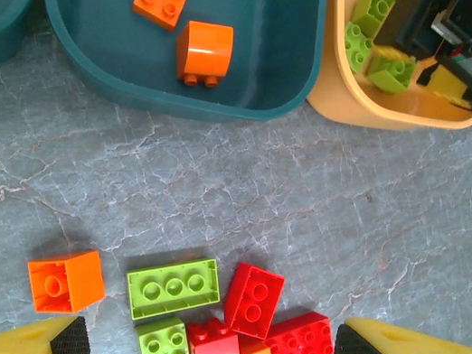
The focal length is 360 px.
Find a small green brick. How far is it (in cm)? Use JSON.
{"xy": [162, 346], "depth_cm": 23.6}
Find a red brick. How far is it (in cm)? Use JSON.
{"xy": [252, 299], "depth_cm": 26.2}
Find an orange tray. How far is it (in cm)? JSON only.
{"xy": [374, 111], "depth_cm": 24.6}
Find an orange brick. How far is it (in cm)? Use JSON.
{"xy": [65, 283], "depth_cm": 21.1}
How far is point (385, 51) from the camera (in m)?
0.266
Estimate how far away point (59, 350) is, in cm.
7.7
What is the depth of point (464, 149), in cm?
37.8
